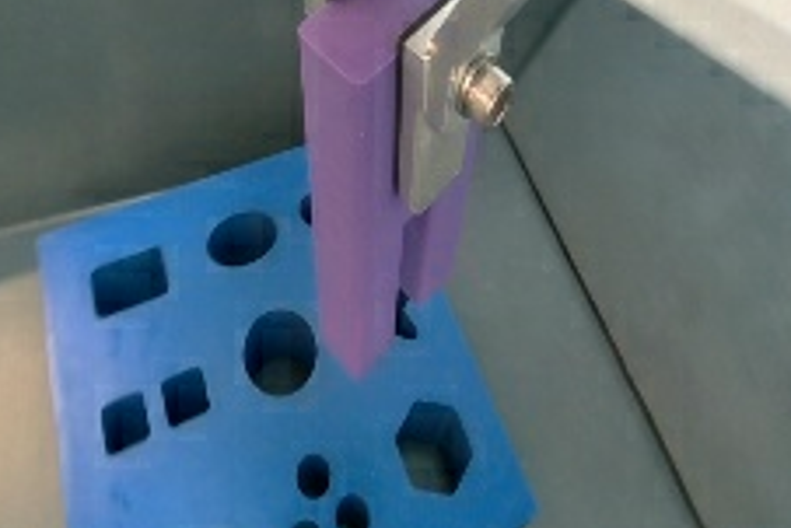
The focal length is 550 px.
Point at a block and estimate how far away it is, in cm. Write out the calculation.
Pixel: (243, 508)
Edge pixels: (65, 490), (470, 355)
Apparent span = sqrt((470 - 65)^2 + (490 - 355)^2) = 427 px
True span: about 22.8 cm
Distance from the camera = focal length * true span / apparent span = 550 * 22.8 / 427 = 29.4 cm
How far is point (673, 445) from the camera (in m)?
0.36
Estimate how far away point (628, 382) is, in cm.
39.2
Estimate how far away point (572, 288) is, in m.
0.42
